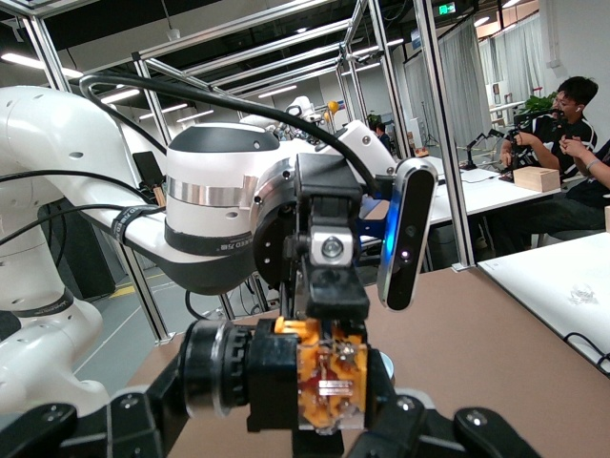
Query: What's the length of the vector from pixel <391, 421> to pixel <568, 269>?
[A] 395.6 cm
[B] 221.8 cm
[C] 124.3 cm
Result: C
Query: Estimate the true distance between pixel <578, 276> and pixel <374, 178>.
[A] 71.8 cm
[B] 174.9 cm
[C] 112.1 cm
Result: C
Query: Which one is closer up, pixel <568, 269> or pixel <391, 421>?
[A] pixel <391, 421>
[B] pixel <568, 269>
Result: A
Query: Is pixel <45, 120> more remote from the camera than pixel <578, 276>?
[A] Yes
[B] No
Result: B
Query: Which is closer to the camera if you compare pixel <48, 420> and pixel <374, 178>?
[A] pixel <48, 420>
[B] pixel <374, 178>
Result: A
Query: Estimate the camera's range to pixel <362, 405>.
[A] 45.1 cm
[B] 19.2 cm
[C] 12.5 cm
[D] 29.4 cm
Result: C
